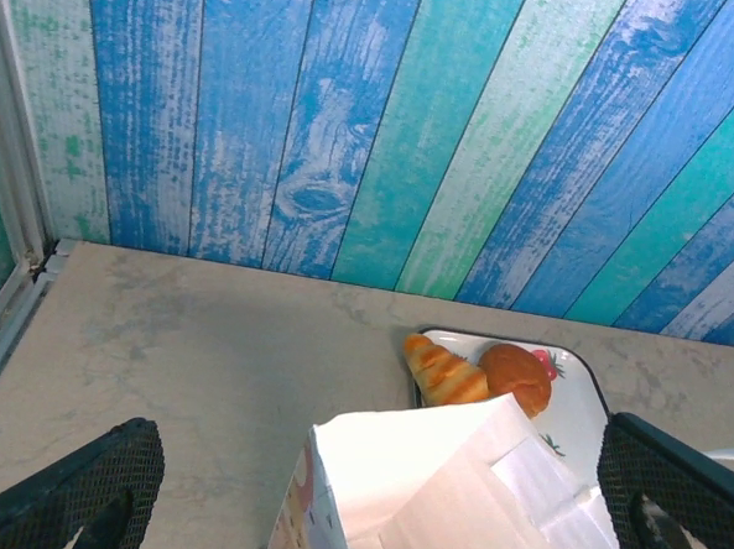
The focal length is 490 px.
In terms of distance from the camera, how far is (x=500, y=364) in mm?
579

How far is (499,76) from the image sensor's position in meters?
0.497

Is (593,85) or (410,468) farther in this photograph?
(593,85)

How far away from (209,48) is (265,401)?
1.169 feet

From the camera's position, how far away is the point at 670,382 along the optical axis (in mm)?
708

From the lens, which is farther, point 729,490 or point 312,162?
point 312,162

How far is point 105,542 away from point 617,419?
9.3 centimetres

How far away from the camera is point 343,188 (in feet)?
1.914

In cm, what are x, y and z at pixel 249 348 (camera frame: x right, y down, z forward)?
(-13.3, 8.3, 55.1)

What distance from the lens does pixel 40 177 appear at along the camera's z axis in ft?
1.766

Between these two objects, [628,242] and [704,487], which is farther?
[628,242]

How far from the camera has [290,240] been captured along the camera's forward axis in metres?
0.632

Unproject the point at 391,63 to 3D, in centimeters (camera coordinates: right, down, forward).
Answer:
(2.5, -21.2, 48.4)

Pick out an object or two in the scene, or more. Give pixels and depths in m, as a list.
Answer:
- round bun (515,376): 0.565 m
- strawberry-print tray (579,391): 0.637 m

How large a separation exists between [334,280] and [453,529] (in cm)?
40.3

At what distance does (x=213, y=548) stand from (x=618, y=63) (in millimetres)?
602

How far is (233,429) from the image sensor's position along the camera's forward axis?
48.0 cm

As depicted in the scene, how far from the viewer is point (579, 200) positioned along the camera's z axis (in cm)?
61.3
